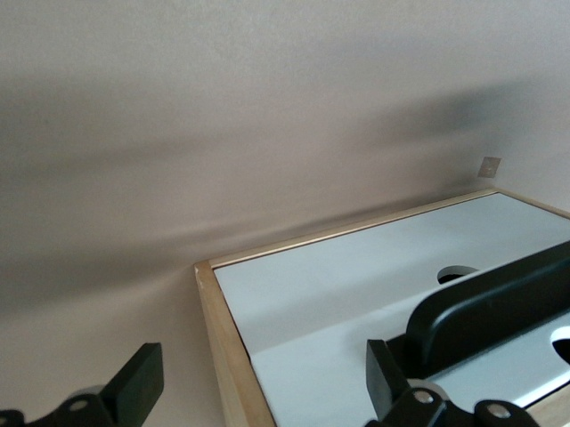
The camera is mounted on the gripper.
Comparing point (x=212, y=40) with point (x=445, y=153), the nearer to the camera is point (x=212, y=40).
The distance of point (x=271, y=262) from point (x=432, y=339) is about 0.14 meters.
Between point (x=90, y=388) and point (x=445, y=153), the distance is 0.38 meters.
Seen from the camera, of point (x=249, y=265) and point (x=432, y=339) the further one is point (x=249, y=265).
The depth of point (x=90, y=388) is 0.27 meters.
The z-distance from the camera to point (x=271, y=262) is 0.27 meters.
The actual distance between point (x=249, y=265) and point (x=212, y=40) is close to 0.16 meters.
